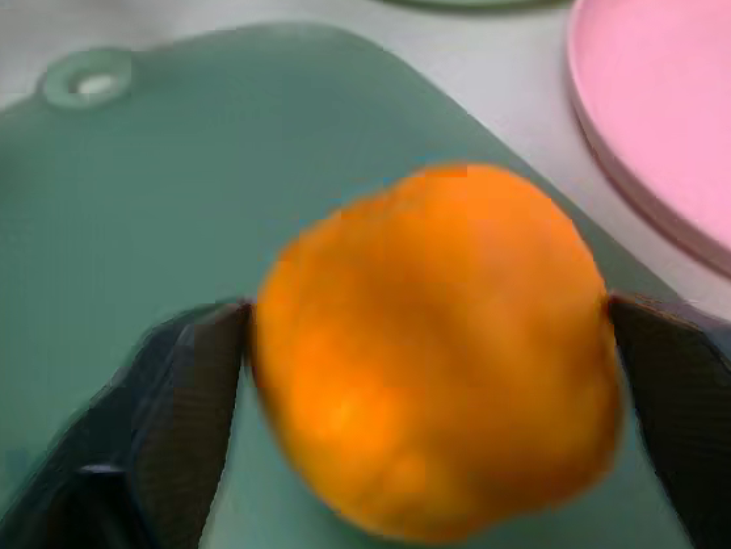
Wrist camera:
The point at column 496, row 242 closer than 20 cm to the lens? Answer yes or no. Yes
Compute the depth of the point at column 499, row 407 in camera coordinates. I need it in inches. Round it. About 3 in
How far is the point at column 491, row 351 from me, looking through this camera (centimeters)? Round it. About 7 cm
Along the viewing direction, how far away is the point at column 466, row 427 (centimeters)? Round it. About 7 cm
